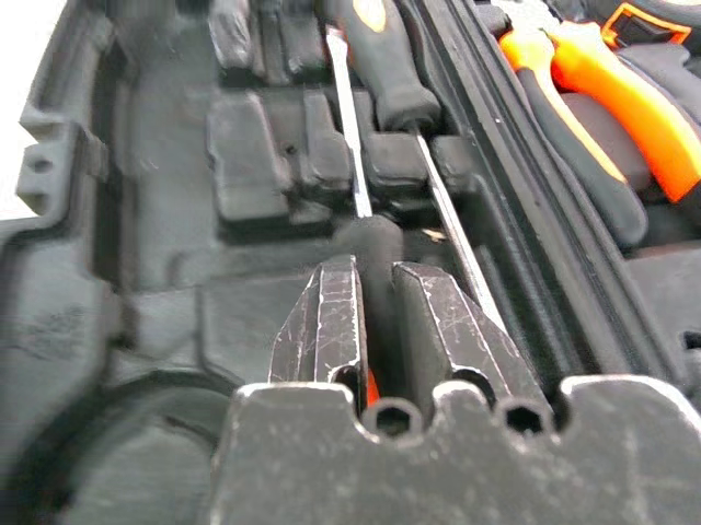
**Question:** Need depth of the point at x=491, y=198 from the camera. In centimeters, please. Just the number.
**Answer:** 12.7

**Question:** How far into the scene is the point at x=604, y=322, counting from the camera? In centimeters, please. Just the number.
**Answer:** 10.4

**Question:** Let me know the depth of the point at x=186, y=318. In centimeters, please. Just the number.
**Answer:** 10.8

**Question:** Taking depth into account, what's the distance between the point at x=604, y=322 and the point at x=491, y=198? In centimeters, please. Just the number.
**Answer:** 4.5

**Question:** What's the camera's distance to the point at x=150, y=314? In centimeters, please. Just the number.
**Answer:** 10.8

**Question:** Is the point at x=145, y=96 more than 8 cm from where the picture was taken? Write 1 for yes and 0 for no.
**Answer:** 1

